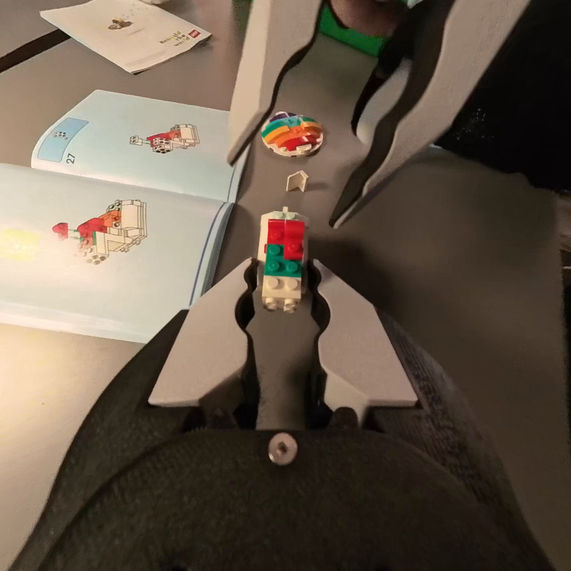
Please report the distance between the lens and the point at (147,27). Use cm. 31.2
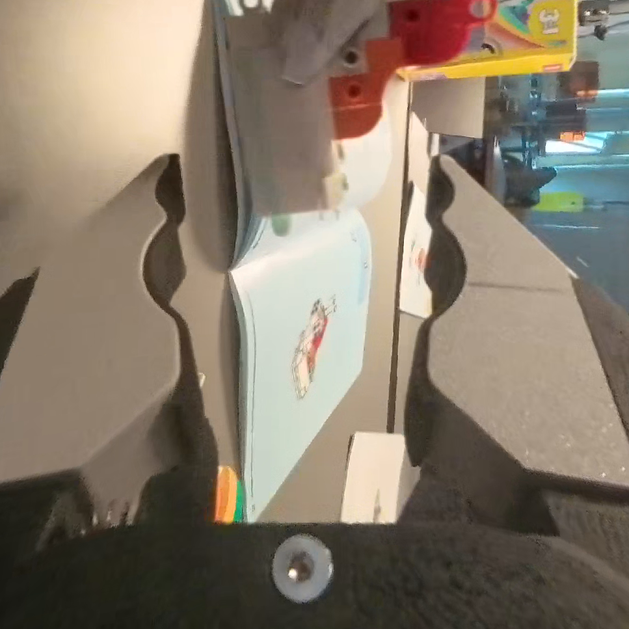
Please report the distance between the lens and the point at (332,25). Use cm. 10.2
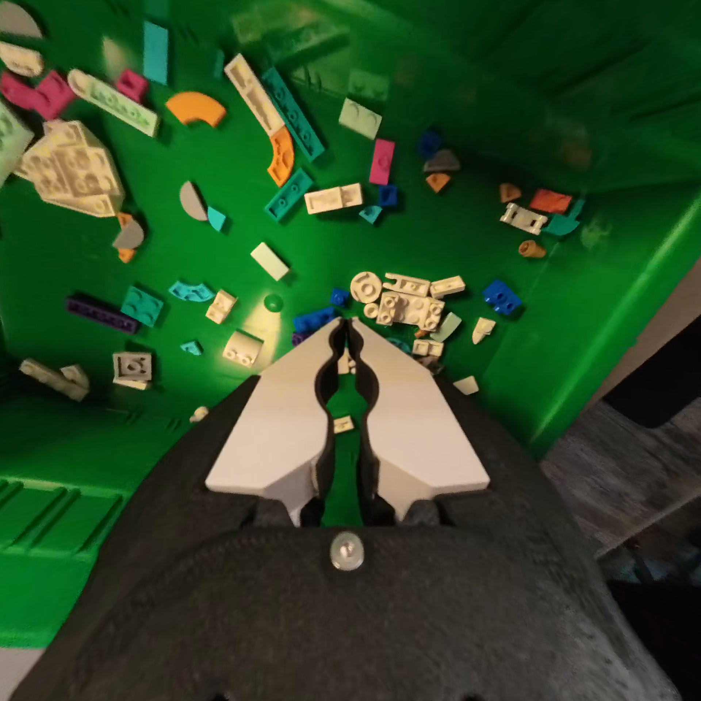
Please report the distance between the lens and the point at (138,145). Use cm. 12.2
